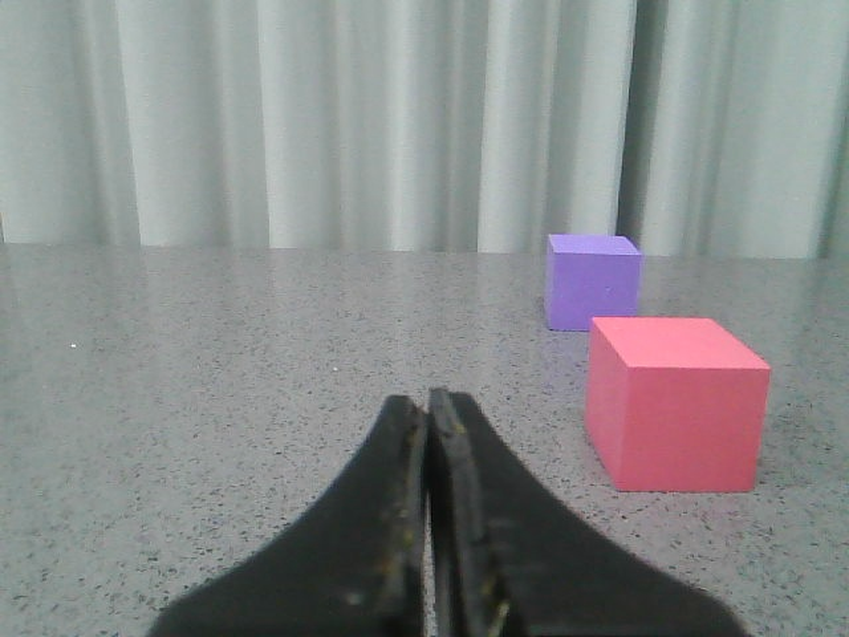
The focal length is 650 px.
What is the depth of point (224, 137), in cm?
72.2
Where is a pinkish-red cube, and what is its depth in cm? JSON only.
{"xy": [673, 402], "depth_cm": 27.8}
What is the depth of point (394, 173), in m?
0.697
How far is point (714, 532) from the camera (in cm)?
26.4
